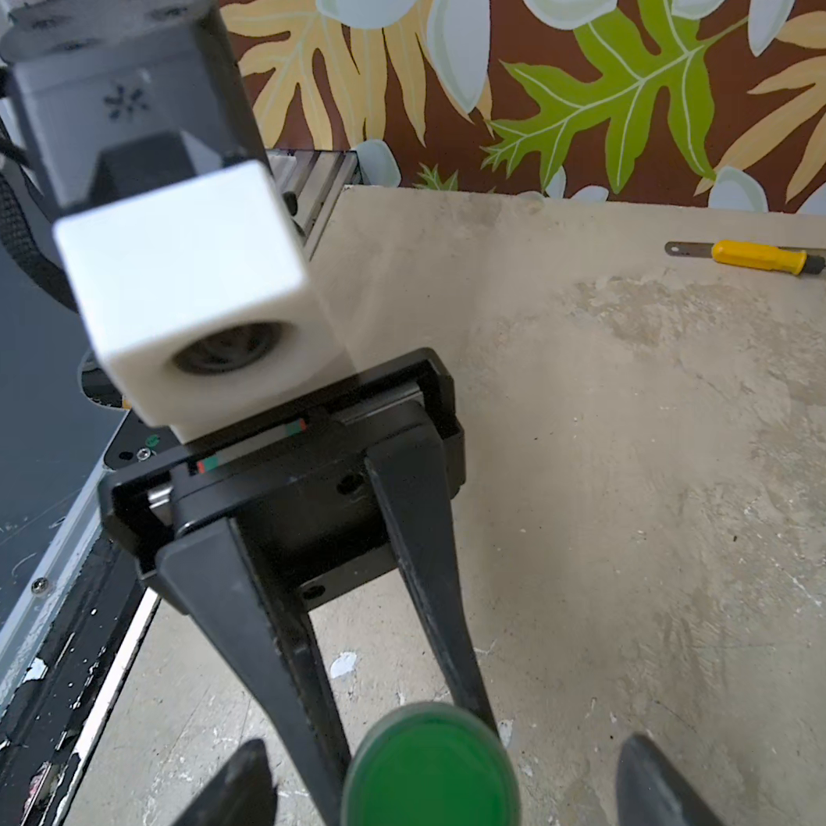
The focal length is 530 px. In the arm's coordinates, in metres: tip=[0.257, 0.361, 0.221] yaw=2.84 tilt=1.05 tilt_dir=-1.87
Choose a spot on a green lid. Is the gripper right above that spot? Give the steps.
Green lid: at (431, 808)
Spot straight below the gripper: (444, 769)
Error right in the image ≈ -0.002 m
Error up in the image ≈ -0.006 m
Image right, in the arm's axes = (cos(yaw), sin(yaw)) = (cos(2.84), sin(2.84)) = (-0.955, 0.297)
Image up, in the arm's axes = (-sin(yaw), cos(yaw)) = (-0.297, -0.955)
Move = error right × image right + error up × image up = -0.002 × (-0.955, 0.297) + (-0.006) × (-0.297, -0.955) = (0.004, 0.005) m
Goal = tip + move = (0.257, 0.361) + (0.004, 0.005) = (0.261, 0.366) m
Length of the move = √(0.004² + 0.005²) = 0.006 m
Lined up (within 0.02 m)? 0.006 < 0.02, so yes
